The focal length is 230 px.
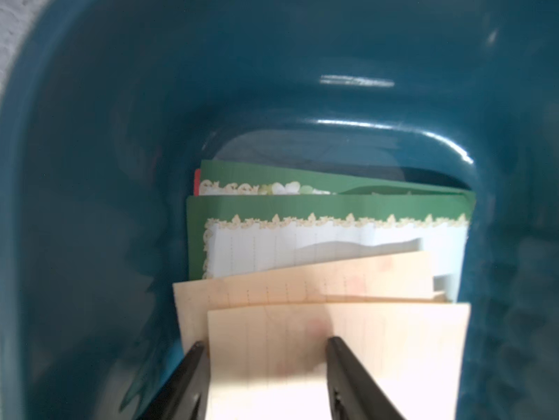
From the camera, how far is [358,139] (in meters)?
0.103

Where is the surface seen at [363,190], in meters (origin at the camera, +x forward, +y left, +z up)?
(0.101, -0.035, 0.008)

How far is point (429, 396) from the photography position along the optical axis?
9.9 cm

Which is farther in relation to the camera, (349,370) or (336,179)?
(336,179)

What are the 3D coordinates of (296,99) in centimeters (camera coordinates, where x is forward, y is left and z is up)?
(9.5, -0.6, 4.1)

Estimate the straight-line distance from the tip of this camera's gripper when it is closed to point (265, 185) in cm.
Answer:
6.2

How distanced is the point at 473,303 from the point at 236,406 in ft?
0.374

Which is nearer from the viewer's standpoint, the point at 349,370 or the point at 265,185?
the point at 349,370

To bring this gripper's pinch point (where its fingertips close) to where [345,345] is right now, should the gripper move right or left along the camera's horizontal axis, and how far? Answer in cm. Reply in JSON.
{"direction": "right", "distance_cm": 2.8}

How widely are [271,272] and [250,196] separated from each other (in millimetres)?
30

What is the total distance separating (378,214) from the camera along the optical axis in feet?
0.315

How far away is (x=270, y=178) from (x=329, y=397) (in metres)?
0.082

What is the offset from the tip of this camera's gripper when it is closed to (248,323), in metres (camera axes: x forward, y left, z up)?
(-0.007, 0.007, 0.012)

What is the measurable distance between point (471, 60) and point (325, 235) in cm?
6.7

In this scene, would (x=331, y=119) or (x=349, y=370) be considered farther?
(x=331, y=119)

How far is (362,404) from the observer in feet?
0.203

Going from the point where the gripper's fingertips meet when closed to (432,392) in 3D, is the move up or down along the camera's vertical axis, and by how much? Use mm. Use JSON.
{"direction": "down", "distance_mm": 19}

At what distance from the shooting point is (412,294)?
0.097m

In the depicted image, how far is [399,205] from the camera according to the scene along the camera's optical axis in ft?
0.319

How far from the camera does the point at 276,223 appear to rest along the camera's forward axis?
9.4 centimetres

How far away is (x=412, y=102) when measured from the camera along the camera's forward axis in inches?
3.69

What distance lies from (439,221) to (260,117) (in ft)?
0.280

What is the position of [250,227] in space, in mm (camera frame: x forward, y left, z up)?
(94, 12, -7)

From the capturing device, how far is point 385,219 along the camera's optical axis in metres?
0.096

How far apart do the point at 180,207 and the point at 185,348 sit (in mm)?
52
